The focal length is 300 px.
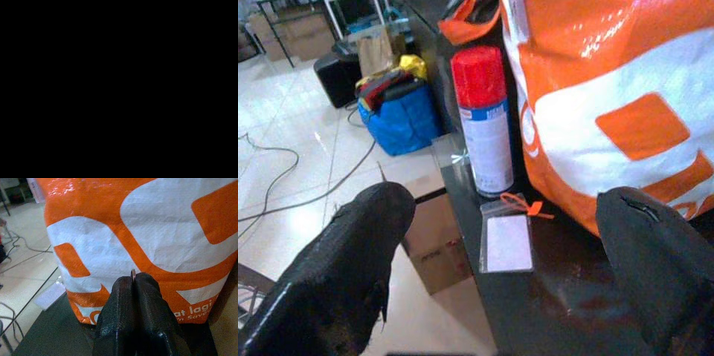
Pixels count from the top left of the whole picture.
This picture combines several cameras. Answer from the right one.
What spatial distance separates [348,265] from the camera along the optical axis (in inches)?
2.55

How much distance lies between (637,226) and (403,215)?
6.6cm

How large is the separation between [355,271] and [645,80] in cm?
23.7

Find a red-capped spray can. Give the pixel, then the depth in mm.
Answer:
(484, 119), 355 mm

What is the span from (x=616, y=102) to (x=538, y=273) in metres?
0.202

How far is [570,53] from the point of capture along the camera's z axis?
234mm

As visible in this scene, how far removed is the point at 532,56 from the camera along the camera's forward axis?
0.264 metres

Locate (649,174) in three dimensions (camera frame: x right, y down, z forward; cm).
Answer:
(15.3, -0.5, 26.9)

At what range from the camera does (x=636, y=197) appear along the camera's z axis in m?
0.082

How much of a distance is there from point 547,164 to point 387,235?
25.6 centimetres

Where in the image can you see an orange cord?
[524, 204]

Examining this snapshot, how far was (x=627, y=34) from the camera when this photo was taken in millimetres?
209

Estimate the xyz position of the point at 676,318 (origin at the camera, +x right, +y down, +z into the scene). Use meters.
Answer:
(0.042, 0.029, 0.064)

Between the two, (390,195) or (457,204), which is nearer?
(390,195)

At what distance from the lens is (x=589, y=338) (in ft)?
0.949

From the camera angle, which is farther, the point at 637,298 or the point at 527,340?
the point at 527,340

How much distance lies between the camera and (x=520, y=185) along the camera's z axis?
1.411 feet

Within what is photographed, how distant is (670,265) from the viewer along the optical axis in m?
0.067
